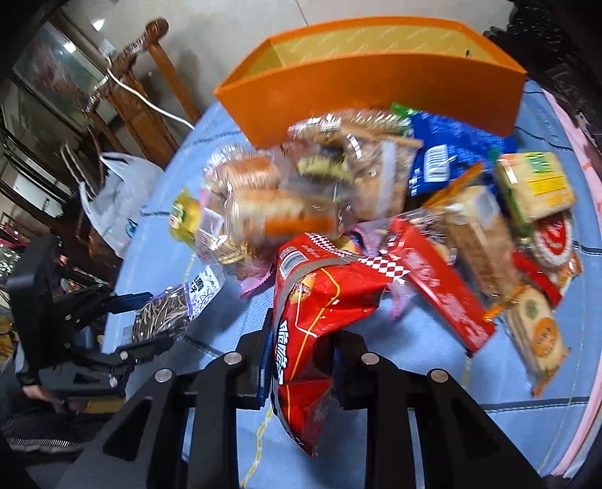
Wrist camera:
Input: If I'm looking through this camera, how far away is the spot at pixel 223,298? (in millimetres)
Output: 230
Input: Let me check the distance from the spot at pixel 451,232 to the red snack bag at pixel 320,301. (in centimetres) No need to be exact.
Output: 10
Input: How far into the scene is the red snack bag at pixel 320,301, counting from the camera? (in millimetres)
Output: 76
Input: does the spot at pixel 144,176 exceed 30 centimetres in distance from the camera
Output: yes
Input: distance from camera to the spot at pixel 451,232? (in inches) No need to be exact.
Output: 5
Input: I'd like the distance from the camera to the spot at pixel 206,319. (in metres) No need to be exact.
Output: 0.23
